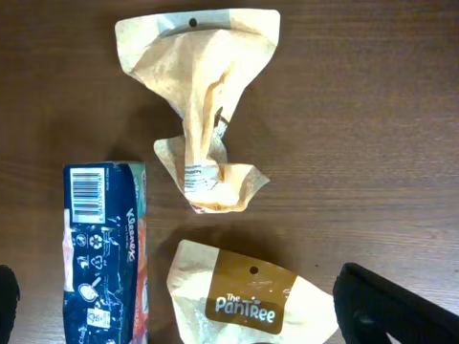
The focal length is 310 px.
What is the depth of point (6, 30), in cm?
35.3
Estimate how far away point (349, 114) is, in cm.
28.9
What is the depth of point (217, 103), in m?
0.28
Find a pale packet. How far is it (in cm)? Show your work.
Pixel: (245, 302)
Edges: (169, 291), (323, 291)
Span in pixels = 323 - 169 = 154 px
Real span ≈ 13.2 cm
Depth = focal length · real span / span in pixels = 310 · 13.2 / 154 = 26.6 cm
